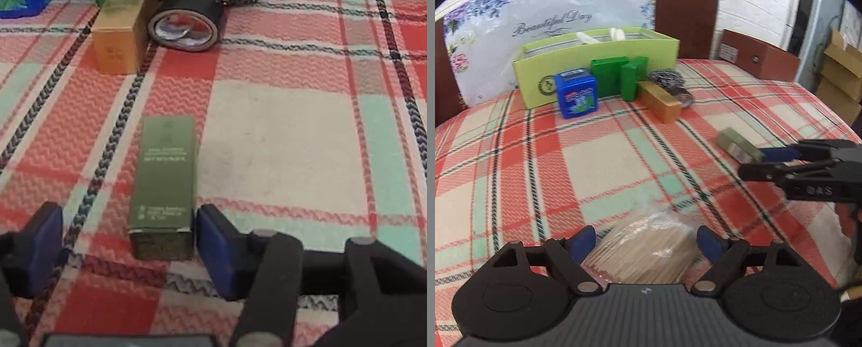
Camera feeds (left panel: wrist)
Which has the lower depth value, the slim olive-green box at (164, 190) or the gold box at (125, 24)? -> The slim olive-green box
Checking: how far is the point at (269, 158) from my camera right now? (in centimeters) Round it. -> 21 cm
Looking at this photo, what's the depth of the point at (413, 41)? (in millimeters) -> 271 mm
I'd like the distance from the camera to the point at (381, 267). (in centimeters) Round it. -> 9 cm
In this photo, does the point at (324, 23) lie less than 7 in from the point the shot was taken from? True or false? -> False
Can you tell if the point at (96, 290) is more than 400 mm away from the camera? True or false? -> False
